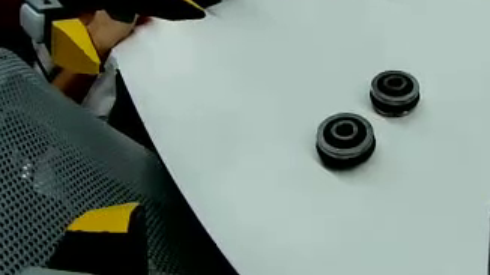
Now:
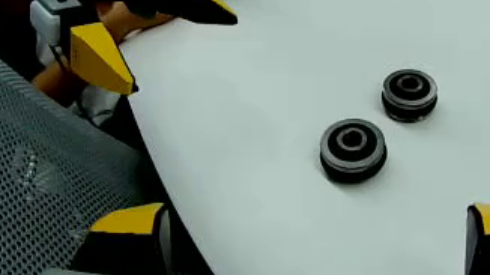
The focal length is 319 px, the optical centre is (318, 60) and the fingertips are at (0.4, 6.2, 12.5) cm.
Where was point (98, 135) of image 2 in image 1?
[106, 129]
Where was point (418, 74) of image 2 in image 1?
[403, 74]
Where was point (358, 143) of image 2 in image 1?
[350, 133]
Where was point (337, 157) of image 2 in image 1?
[331, 145]
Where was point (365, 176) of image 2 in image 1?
[357, 162]
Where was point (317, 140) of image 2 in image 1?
[314, 131]
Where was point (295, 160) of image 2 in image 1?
[289, 148]
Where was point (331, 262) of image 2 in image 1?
[328, 238]
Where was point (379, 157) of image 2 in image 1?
[368, 145]
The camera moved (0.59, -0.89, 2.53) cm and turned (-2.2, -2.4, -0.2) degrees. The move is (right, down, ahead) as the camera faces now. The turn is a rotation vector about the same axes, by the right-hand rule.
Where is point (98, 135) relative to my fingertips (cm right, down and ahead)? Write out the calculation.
Match in image 1: (106, 129)
Lens distortion: too large to triangulate
Depth ~ 19.6 cm
Right of the camera ~ -16.8 cm
Down from the camera ~ 5.7 cm
From the fingertips = (right, down, depth) - fingertips = (-16.8, 5.7, 19.6) - (0.4, 6.2, 12.5) = (-17.2, -0.5, 7.1) cm
Between the fingers? no
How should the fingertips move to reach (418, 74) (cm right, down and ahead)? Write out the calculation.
Match in image 1: (403, 74)
Lens distortion: small
Corrected for the turn = (403, 74) rotated by (2.2, 2.4, 0.2) degrees = (417, 62)
Shift in y = 62 - 74 = -12 px
Pixels from centre = 62 - 60 = 2 px
Depth = (focal length * move down - pixels from centre * move ahead) / shift = (319 * (-0.89) - 2 * 2.53) / (-12) = (-283.91 - 5.06) / (-12) = -288.97 / (-12) = 24.1 cm
Right of the camera ~ 7.9 cm
Down from the camera ~ 1.1 cm
From the fingertips = (right, down, depth) - fingertips = (7.9, 1.1, 24.1) - (0.4, 6.2, 12.5) = (7.5, -5.1, 11.6) cm
Between the fingers? no
